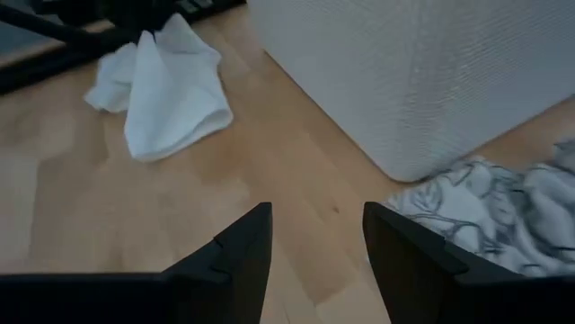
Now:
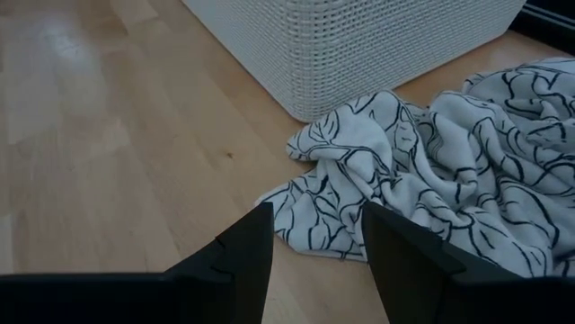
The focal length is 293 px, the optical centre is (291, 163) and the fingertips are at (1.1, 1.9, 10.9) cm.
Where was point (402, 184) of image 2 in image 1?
[506, 256]
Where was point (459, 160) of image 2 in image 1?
[559, 239]
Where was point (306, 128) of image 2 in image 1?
[408, 193]
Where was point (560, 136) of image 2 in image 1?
out of view
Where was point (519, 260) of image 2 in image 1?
out of view
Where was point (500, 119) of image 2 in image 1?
out of view
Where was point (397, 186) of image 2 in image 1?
[501, 257]
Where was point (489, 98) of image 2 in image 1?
out of view
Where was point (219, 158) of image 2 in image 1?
[328, 213]
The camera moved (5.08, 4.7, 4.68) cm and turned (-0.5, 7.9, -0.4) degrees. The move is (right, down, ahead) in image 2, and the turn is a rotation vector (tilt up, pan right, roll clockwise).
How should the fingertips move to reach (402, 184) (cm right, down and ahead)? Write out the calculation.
In image 1: (506, 256)
Lens distortion: small
Without the rotation = (506, 256) rotated by (0.5, -7.9, 0.4) degrees = (448, 247)
Shift in y = 247 - 184 = 63 px
Pixels from centre = 247 - 163 = 84 px
Depth = (focal length * move down - pixels from centre * move ahead) / shift = (293 * 4.7 - 84 * 4.68) / 63 = (1377.1 - 393.12) / 63 = 983.98 / 63 = 15.6 cm
Right of the camera = (x - centre x) * depth / focal length = (402 - 291) * 15.6 / 293 = 5.9 cm
Down from the camera = (y - centre y) * depth / focal length = (184 - 163) * 15.6 / 293 = 1.1 cm
From the fingertips = (right, down, depth) - fingertips = (5.9, 1.1, 15.6) - (1.1, 1.9, 10.9) = (4.8, -0.8, 4.7) cm
Between the fingers? no
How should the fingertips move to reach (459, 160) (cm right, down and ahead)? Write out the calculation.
In image 1: (559, 239)
Lens distortion: small
Without the rotation = (559, 239) rotated by (0.5, -7.9, 0.4) degrees = (492, 230)
Shift in y = 230 - 160 = 70 px
Pixels from centre = 230 - 163 = 67 px
Depth = (focal length * move down - pixels from centre * move ahead) / shift = (293 * 4.7 - 67 * 4.68) / 70 = (1377.1 - 313.56) / 70 = 1063.54 / 70 = 15.2 cm
Right of the camera = (x - centre x) * depth / focal length = (459 - 291) * 15.2 / 293 = 8.7 cm
Down from the camera = (y - centre y) * depth / focal length = (160 - 163) * 15.2 / 293 = -0.2 cm
From the fingertips = (right, down, depth) - fingertips = (8.7, -0.2, 15.2) - (1.1, 1.9, 10.9) = (7.6, -2.1, 4.3) cm
Between the fingers? no
